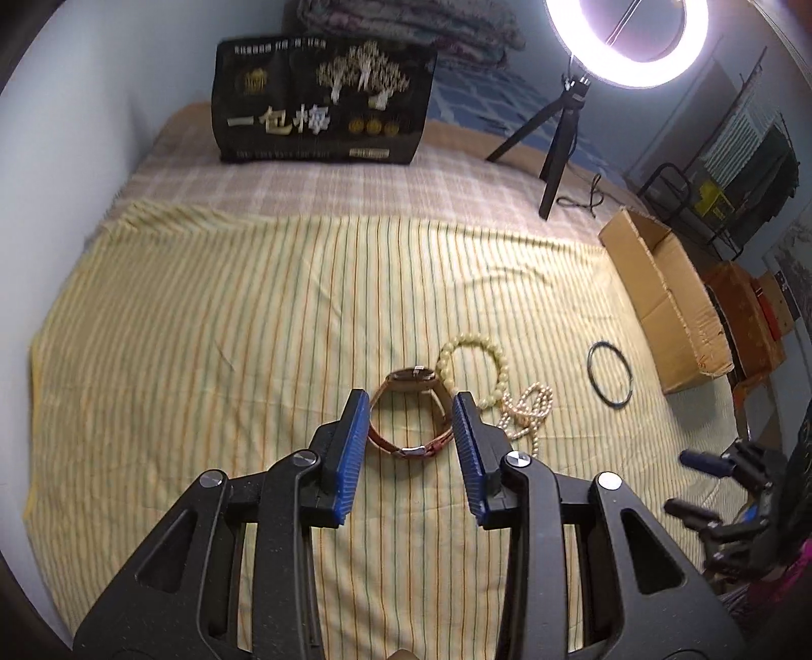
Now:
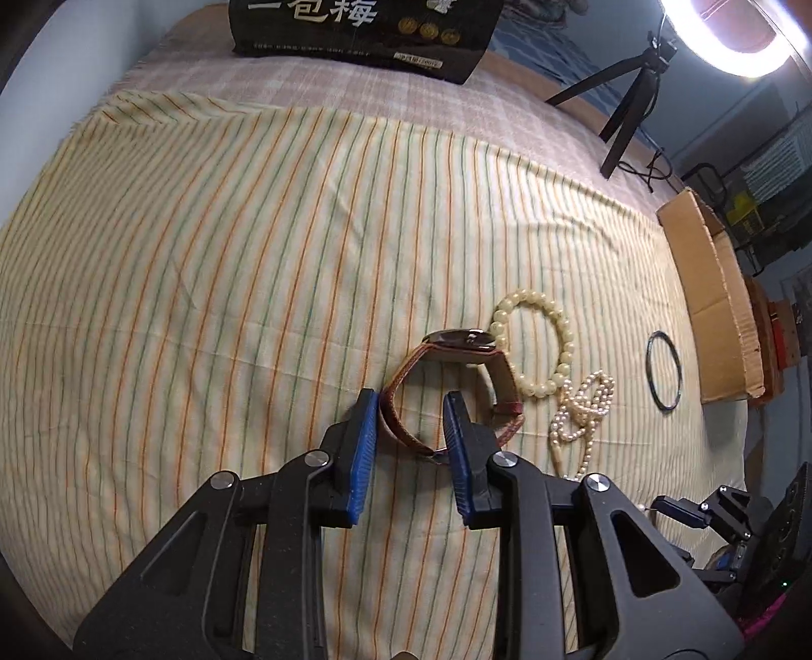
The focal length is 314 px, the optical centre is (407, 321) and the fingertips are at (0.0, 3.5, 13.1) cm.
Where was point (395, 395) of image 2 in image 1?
[374, 416]
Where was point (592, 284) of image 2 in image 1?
[526, 317]
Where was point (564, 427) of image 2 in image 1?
[508, 429]
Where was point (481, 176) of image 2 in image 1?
[424, 251]
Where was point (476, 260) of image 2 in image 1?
[423, 317]
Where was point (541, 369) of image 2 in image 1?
[482, 389]
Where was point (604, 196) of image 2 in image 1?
[537, 239]
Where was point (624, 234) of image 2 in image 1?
[559, 267]
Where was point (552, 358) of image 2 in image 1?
[492, 379]
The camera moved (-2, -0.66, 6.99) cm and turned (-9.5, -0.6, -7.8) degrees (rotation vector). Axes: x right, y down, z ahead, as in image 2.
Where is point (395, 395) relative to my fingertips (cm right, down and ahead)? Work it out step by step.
In image 1: (374, 416)
Lens distortion: small
Corrected for the turn = (374, 416) rotated by (9.5, 0.6, 7.8) degrees = (370, 357)
Disparity in y = 357 - 395 = -38 px
Pixels from centre = 357 - 321 = 36 px
Depth = (focal length * move down - pixels from centre * move ahead) / disparity = (314 * (-0.66) - 36 * 6.99) / (-38) = (-207.24 - 251.64) / (-38) = -458.88 / (-38) = 12.1 cm
Right of the camera = (x - centre x) * depth / focal length = (395 - 407) * 12.1 / 314 = -0.5 cm
Down from the camera = (y - centre y) * depth / focal length = (395 - 321) * 12.1 / 314 = 2.9 cm
Offset = (right, down, depth) - fingertips = (-0.5, 2.9, 12.1) - (0.0, 3.5, 13.1) = (-0.5, -0.6, -1.0) cm
Between the fingers? yes
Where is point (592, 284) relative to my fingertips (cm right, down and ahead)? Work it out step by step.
In image 1: (526, 317)
Lens distortion: too large to triangulate
Depth by eye: about 19.3 cm
Right of the camera: about 13.1 cm
Down from the camera: about -2.6 cm
Offset = (right, down, depth) - fingertips = (13.1, -2.6, 19.3) - (0.0, 3.5, 13.1) = (13.1, -6.1, 6.2) cm
Between the fingers? no
